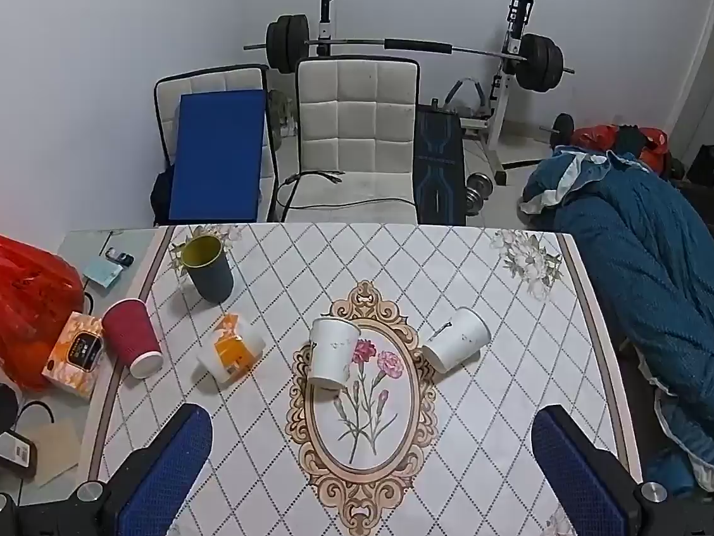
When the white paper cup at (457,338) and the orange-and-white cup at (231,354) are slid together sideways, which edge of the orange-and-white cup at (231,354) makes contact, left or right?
right
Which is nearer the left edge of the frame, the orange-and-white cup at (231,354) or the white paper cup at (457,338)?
the orange-and-white cup
